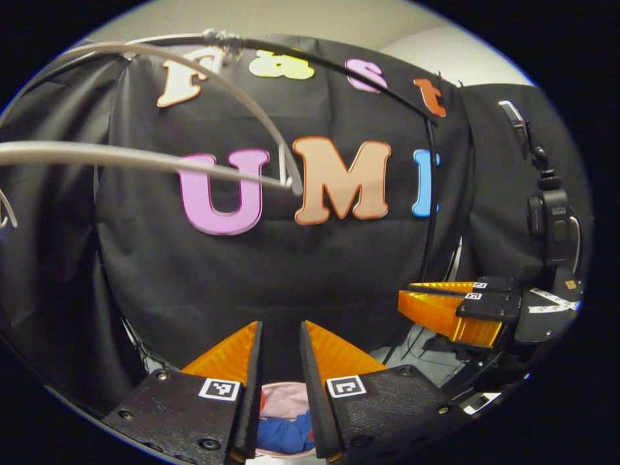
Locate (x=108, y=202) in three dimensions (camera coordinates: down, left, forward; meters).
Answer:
(-0.126, 0.709, 0.494)

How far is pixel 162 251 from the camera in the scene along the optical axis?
1.876ft

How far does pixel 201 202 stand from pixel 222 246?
0.566 ft

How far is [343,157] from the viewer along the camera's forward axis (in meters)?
0.61

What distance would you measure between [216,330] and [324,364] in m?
0.73

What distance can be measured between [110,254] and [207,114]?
26.42 inches

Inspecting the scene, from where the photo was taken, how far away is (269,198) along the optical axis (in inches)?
24.28

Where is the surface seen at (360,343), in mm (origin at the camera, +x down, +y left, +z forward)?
(522, -228, 759)

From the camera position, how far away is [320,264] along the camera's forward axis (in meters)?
0.70

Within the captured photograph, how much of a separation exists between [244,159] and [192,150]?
17.5cm

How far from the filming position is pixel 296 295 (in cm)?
70.4

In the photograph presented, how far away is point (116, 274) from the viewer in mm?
536

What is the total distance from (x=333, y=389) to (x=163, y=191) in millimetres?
712

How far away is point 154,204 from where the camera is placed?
0.55 m

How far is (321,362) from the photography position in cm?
9.5

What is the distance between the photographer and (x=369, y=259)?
73.8 centimetres

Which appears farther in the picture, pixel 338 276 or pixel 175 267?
pixel 338 276

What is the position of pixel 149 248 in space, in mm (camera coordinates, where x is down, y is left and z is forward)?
(62, 535, 560)

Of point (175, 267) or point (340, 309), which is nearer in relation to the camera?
point (175, 267)

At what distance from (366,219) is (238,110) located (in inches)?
23.13
